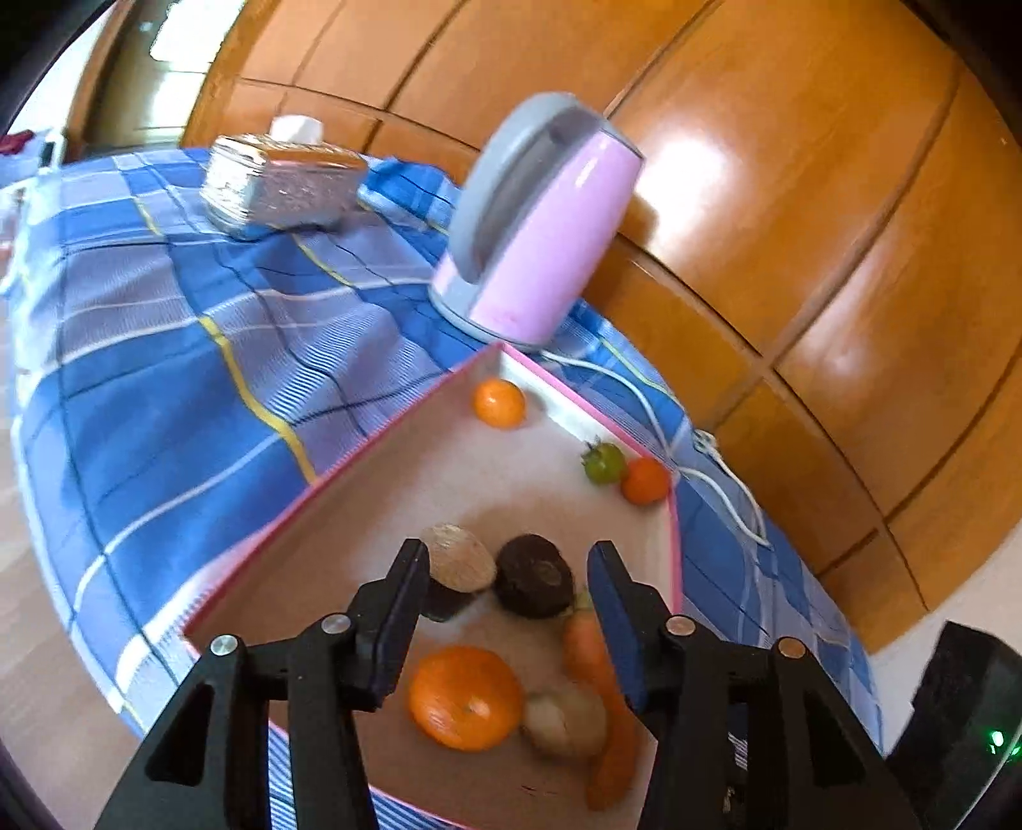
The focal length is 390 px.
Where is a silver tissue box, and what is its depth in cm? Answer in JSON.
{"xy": [264, 186], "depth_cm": 25.8}
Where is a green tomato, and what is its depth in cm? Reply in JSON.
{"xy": [605, 462], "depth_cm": 27.9}
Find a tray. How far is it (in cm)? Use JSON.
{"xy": [438, 465], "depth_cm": 22.0}
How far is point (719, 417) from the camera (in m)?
0.517
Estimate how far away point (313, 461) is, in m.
0.169
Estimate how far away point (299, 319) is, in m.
0.248
